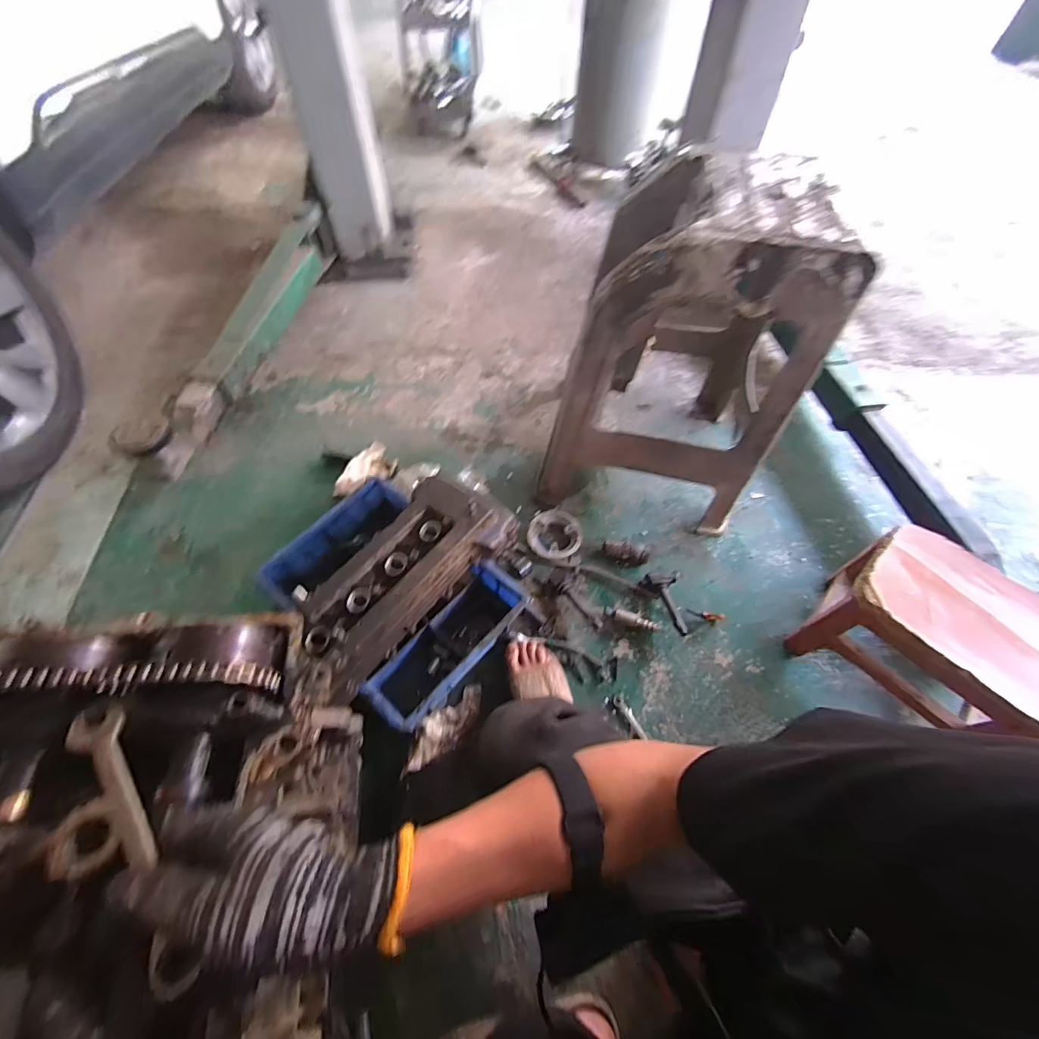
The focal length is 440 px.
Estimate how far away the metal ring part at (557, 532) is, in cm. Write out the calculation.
Endpoints: (526, 535), (582, 535)
Actual size: about 12.6 cm
Apparent size = 582 - 526 = 56 px
Distance = focal length * actual size / apparent size = 440 * 12.6 / 56 = 99.0 cm
